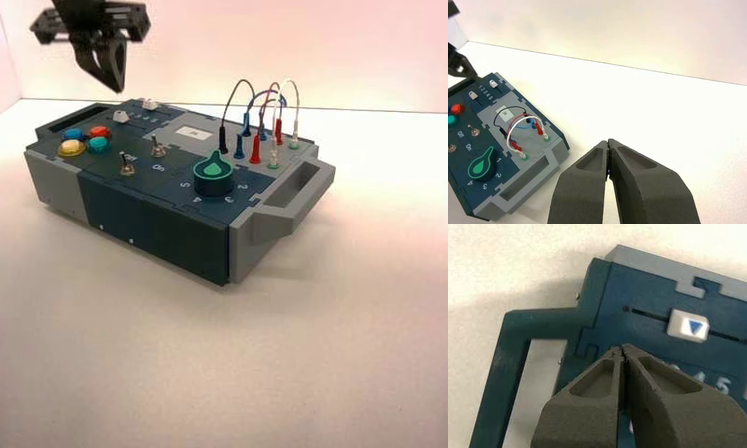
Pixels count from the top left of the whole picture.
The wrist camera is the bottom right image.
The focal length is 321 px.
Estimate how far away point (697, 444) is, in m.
0.069
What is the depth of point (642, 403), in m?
0.105
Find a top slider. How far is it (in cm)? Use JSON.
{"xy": [687, 327], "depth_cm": 17.3}
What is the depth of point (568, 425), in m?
0.072
